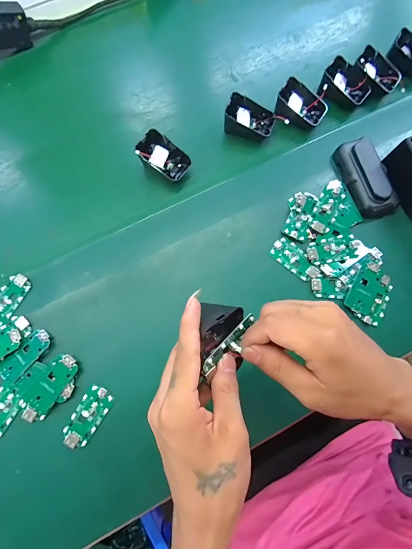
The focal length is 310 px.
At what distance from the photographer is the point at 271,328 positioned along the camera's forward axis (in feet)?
0.721

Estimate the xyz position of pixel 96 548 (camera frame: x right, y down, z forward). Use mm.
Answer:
(-212, 530, 591)

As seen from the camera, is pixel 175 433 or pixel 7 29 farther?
pixel 7 29

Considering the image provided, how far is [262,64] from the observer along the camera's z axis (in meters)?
0.484

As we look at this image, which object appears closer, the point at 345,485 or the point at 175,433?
the point at 175,433

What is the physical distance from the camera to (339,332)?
0.694 ft

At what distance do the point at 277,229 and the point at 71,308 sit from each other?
274 millimetres

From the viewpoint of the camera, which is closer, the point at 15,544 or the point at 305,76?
the point at 15,544

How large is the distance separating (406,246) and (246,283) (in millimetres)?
214

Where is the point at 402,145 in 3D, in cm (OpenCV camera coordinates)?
(23.8, -15.6, 37.1)

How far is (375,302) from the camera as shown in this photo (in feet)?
1.213

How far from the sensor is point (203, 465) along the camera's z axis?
0.647 feet

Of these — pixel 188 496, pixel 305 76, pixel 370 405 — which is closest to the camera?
pixel 188 496

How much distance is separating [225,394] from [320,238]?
246mm

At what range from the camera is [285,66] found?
0.480 m

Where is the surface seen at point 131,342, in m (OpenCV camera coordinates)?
(-0.087, 0.080, 0.361)

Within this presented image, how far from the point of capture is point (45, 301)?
0.367m

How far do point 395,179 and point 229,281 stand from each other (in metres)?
0.256

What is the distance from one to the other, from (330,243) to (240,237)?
0.112 m

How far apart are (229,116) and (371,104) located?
236 millimetres

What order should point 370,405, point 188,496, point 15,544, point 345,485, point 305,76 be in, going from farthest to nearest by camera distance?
point 305,76
point 345,485
point 15,544
point 370,405
point 188,496

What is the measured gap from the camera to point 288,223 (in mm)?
392

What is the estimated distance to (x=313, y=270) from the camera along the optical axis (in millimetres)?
378
